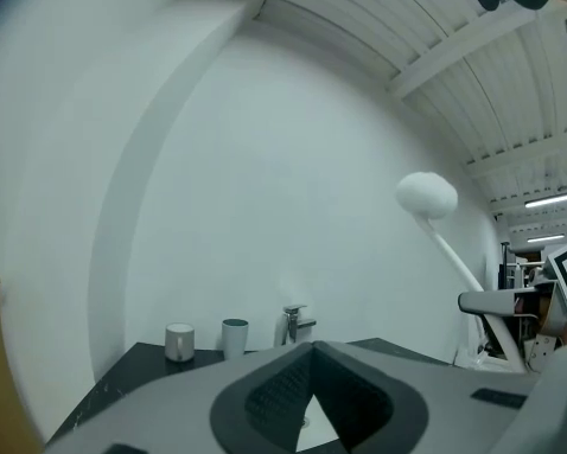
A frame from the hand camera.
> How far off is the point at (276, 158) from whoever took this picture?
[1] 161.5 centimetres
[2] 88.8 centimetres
2
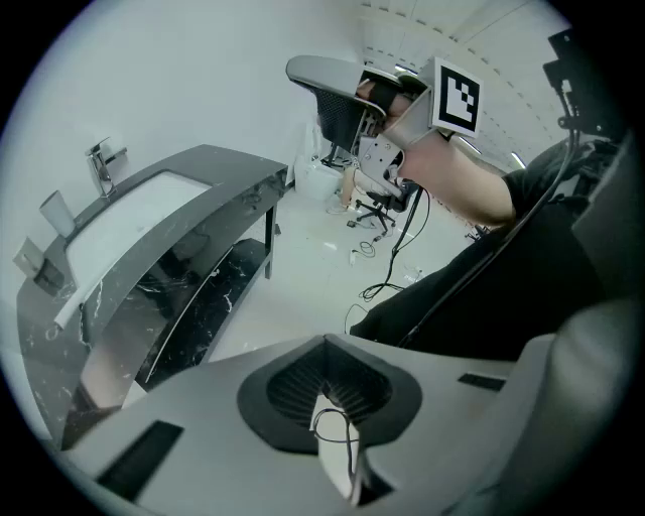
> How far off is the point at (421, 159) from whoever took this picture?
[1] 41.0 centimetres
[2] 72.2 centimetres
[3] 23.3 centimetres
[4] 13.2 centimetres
4
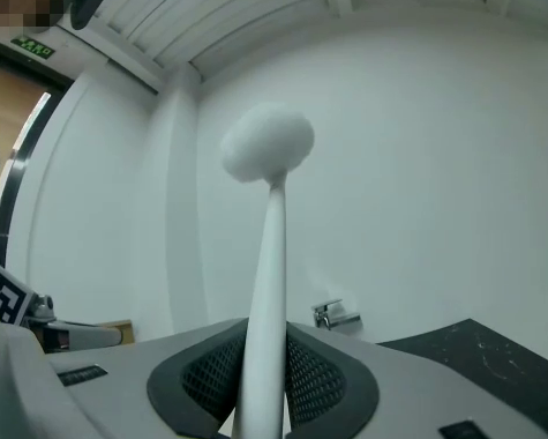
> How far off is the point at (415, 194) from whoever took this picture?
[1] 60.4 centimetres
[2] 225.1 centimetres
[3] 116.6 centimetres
1
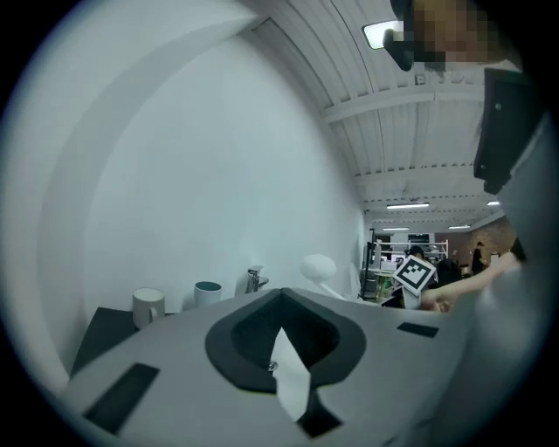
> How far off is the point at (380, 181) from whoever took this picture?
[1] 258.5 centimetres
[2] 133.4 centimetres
1
